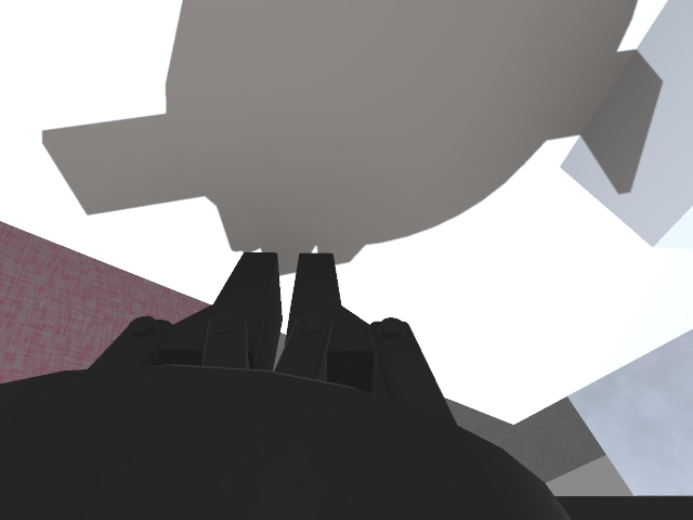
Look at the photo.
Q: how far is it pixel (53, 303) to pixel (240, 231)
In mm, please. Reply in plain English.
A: Pixel (53, 303) and pixel (240, 231) are 482 mm apart.
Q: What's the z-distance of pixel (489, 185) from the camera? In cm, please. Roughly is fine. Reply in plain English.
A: Along the camera's viewing axis, pixel (489, 185) is 12 cm out.
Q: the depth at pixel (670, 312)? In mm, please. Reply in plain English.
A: Pixel (670, 312) is at a depth of 207 mm.
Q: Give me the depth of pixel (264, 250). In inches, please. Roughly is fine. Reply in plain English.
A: From the lens, pixel (264, 250) is about 4 in away.
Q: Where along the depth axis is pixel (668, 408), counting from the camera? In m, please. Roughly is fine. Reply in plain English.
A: Relative to the camera, pixel (668, 408) sits at a depth of 0.49 m.
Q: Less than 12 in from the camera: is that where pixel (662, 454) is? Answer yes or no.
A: No
